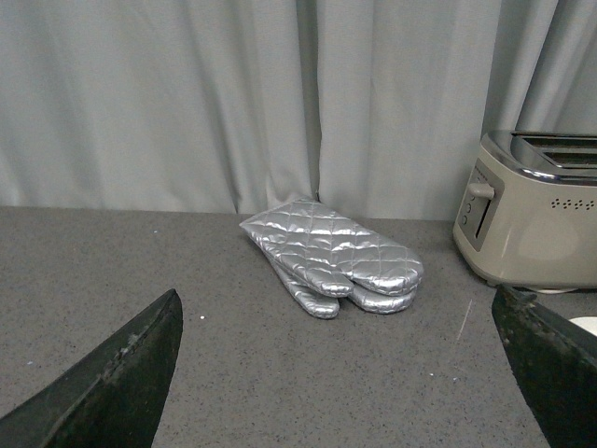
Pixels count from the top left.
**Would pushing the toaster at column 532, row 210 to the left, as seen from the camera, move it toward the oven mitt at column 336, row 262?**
yes

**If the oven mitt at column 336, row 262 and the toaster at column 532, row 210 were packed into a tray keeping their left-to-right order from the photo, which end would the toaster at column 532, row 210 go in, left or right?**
right

